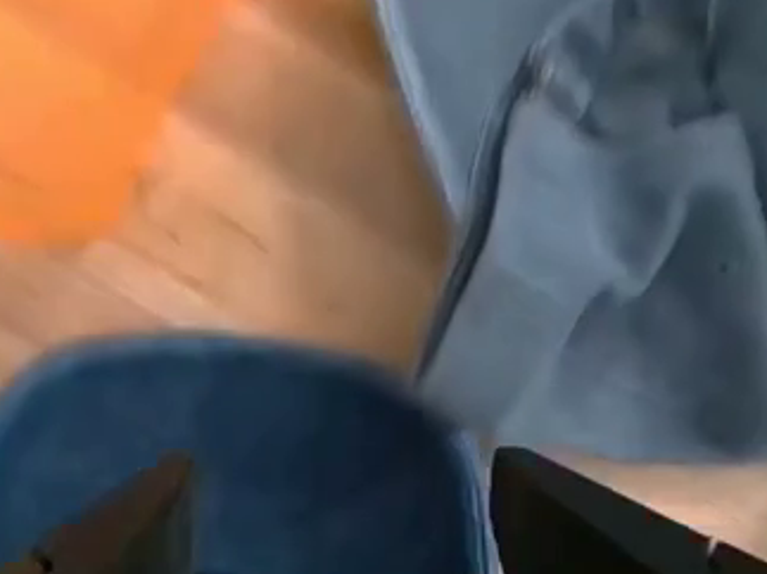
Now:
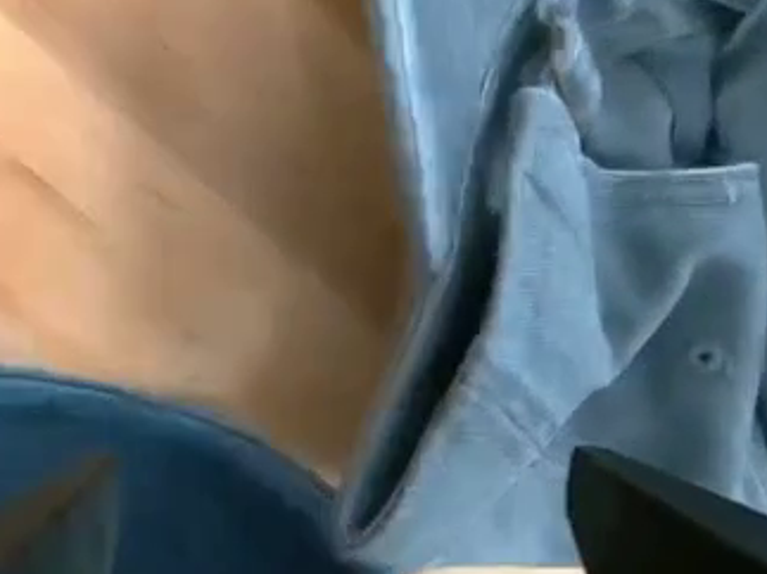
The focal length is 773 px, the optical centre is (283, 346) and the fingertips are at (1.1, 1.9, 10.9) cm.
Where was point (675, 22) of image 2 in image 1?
[660, 44]
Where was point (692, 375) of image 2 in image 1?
[719, 286]
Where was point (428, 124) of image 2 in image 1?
[448, 133]
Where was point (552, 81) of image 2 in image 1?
[540, 95]
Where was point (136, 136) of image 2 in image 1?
[285, 189]
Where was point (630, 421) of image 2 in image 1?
[683, 330]
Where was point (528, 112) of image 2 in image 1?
[516, 115]
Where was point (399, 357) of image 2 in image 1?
[438, 284]
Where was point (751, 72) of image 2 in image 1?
[733, 61]
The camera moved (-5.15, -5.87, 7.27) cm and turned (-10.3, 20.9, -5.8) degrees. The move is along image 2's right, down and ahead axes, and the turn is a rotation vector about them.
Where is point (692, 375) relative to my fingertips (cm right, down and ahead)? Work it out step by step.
In image 1: (719, 286)
Lens distortion: small
With the camera's turn undone = (719, 286) rotated by (10.3, -20.9, 5.8) degrees = (415, 185)
Disparity in x = 415 - 692 = -277 px
Pixels from centre = 415 - 283 = 132 px
Depth = (focal length * move right - pixels from centre * move ahead) / disparity = (773 * (-5.15) - 132 * 7.27) / (-277) = (-3980.95 - 959.64) / (-277) = -4940.59 / (-277) = 17.8 cm
Right of the camera = (x - centre x) * depth / focal length = (692 - 283) * 17.8 / 773 = 9.4 cm
Down from the camera = (y - centre y) * depth / focal length = (375 - 346) * 17.8 / 773 = 0.7 cm
From the fingertips = (right, down, depth) - fingertips = (9.4, 0.7, 17.8) - (1.1, 1.9, 10.9) = (8.3, -1.2, 6.9) cm
Between the fingers? no
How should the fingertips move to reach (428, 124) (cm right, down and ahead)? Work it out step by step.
In image 1: (448, 133)
Lens distortion: small
With the camera's turn undone = (448, 133) rotated by (10.3, -20.9, 5.8) degrees = (193, -18)
Disparity in x = 193 - 428 = -235 px
Pixels from centre = 193 - 283 = -90 px
Depth = (focal length * move right - pixels from centre * move ahead) / disparity = (773 * (-5.15) - (-90) * 7.27) / (-235) = (-3980.95 - (-654.3)) / (-235) = -3326.65 / (-235) = 14.2 cm
Right of the camera = (x - centre x) * depth / focal length = (428 - 283) * 14.2 / 773 = 2.7 cm
Down from the camera = (y - centre y) * depth / focal length = (124 - 346) * 14.2 / 773 = -4.1 cm
From the fingertips = (right, down, depth) - fingertips = (2.7, -4.1, 14.2) - (1.1, 1.9, 10.9) = (1.6, -6.0, 3.3) cm
Between the fingers? no
